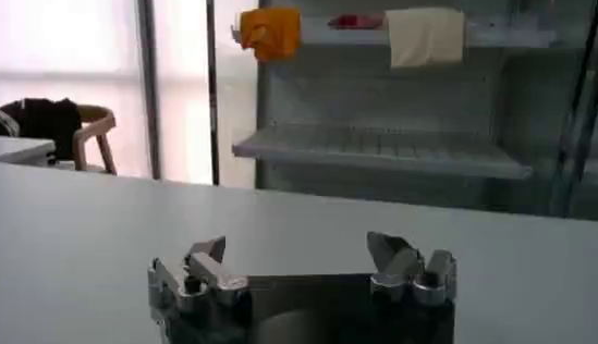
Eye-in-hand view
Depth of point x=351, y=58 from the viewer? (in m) 1.400 metres
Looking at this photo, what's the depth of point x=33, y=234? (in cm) 45.2 centimetres
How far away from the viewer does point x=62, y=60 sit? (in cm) 198.4 centimetres
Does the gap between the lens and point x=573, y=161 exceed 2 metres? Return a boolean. False
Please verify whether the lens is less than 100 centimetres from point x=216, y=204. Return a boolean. True
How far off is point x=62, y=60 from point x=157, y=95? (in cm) 63.3 centimetres
